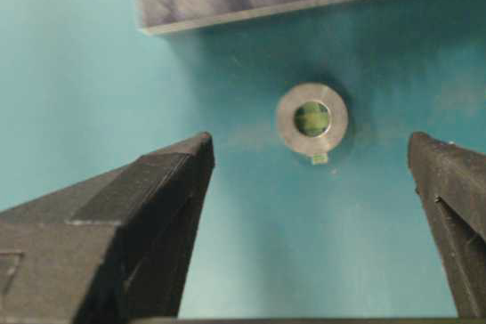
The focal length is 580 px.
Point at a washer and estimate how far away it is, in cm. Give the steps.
Pixel: (311, 117)
Opposite edges: (286, 94), (337, 144)
Size in pixels = √((337 − 286)² + (144 − 94)²) = 71 px
Actual size ≈ 2.3 cm
Distance from the camera = focal length × actual size ÷ size in pixels = 580 × 2.3 ÷ 71 = 18.8 cm
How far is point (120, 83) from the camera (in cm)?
19.6
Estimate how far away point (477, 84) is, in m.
0.188
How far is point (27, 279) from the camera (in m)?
0.072
